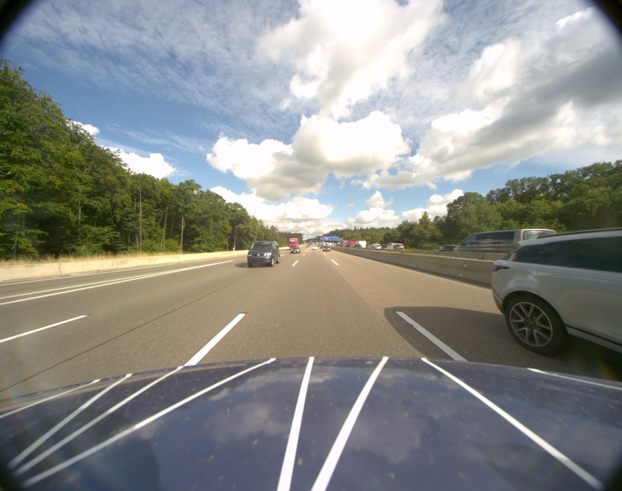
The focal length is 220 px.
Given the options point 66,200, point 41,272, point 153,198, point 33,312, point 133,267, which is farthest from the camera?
point 153,198

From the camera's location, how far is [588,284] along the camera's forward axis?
2587mm

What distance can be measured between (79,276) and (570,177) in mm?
102592

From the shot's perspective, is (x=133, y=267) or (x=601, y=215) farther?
(x=601, y=215)

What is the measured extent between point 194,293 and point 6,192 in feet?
135

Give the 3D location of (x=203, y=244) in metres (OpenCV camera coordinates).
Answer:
(-36.60, -1.06, 73.27)

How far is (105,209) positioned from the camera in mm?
42060

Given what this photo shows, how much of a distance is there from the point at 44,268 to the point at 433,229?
7901 cm

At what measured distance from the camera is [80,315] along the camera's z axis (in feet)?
18.7

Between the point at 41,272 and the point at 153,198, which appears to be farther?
the point at 153,198

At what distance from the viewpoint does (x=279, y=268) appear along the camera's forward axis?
53.0ft

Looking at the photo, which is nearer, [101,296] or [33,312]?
[33,312]

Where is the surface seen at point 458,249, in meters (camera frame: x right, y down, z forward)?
(3.25, 0.03, 4.84)

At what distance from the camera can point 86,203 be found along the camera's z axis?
40.4m

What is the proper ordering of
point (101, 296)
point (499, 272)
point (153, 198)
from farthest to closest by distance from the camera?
point (153, 198) → point (101, 296) → point (499, 272)

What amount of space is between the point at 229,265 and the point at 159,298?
38.6 feet

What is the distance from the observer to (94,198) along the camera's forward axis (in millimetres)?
41253

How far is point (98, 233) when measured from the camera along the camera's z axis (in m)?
41.5

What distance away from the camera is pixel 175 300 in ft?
23.0

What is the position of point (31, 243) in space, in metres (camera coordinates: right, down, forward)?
(-37.50, -0.53, 29.12)

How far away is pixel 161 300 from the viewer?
7200 mm

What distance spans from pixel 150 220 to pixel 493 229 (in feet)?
269

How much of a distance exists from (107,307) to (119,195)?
51.6 m
